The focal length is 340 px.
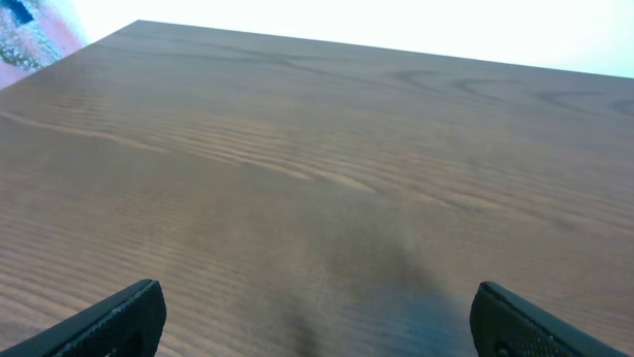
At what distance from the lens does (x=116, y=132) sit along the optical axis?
1.276ft

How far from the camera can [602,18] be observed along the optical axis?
49.3cm

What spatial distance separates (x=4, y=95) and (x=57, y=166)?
20.9cm

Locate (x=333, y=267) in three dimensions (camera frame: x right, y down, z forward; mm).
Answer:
(12, 70, 262)

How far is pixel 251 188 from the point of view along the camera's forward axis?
32.5 cm

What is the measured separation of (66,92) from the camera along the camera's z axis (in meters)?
0.455

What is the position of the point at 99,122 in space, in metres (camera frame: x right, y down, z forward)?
(-0.264, -0.068, 0.402)

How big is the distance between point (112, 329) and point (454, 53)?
2.048 ft

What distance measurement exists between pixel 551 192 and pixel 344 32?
1.388 ft

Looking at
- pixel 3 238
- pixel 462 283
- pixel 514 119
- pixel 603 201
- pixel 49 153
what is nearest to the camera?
pixel 462 283

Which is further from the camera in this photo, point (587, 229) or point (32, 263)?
point (587, 229)

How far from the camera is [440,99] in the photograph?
17.82 inches

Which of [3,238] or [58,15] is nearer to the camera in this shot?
[3,238]

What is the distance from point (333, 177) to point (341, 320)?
144 mm

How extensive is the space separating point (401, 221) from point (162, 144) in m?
0.269

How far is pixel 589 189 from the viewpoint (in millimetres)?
331

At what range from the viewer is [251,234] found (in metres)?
0.285

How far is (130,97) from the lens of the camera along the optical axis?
44.5 cm

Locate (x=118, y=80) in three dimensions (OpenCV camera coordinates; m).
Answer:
(-0.286, -0.141, 0.478)

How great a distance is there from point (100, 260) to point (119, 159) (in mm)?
130

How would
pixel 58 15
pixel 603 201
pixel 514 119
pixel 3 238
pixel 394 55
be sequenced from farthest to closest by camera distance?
pixel 58 15
pixel 394 55
pixel 514 119
pixel 603 201
pixel 3 238

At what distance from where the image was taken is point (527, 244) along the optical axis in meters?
0.282

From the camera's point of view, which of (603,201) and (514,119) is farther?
(514,119)
